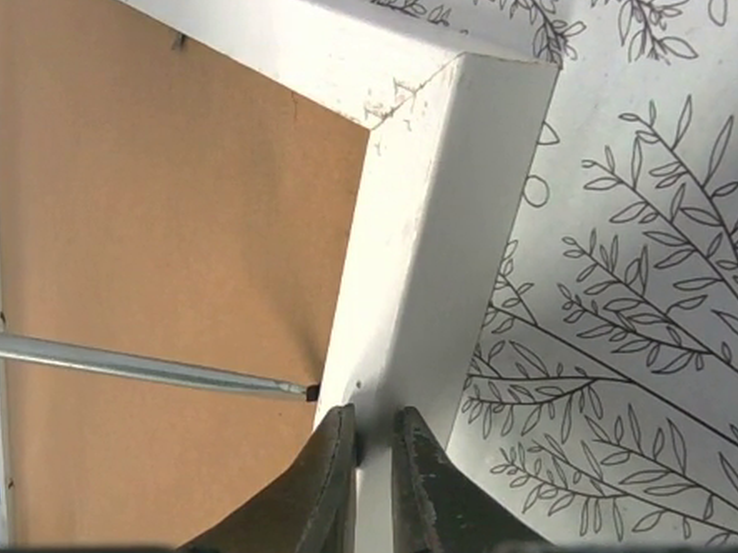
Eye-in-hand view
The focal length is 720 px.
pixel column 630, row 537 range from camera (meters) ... 0.13
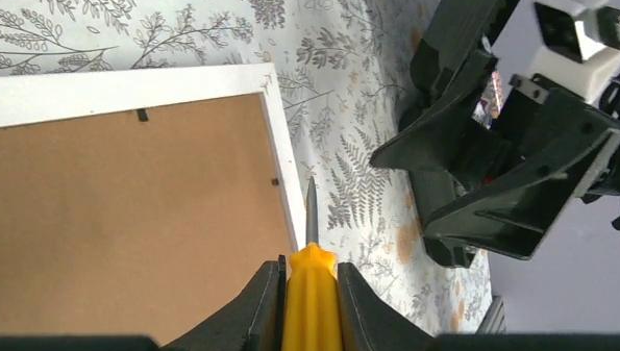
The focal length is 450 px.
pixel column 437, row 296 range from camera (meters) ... 0.59
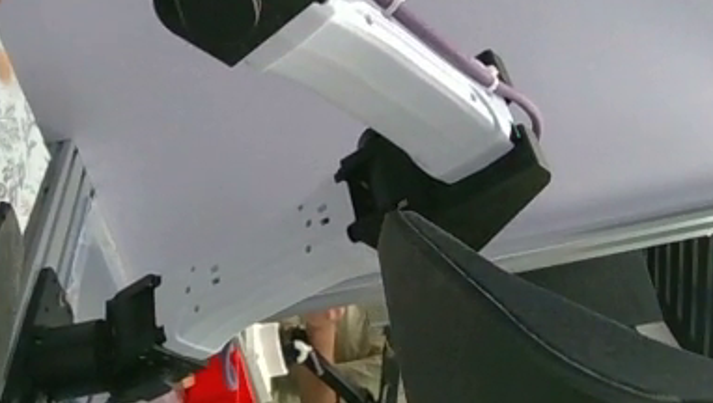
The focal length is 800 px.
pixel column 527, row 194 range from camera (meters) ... 0.50
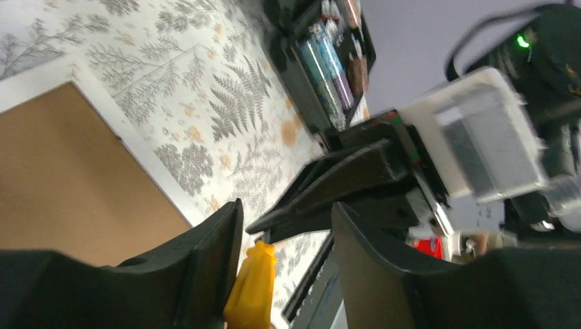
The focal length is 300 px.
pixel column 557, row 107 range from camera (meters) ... 0.16
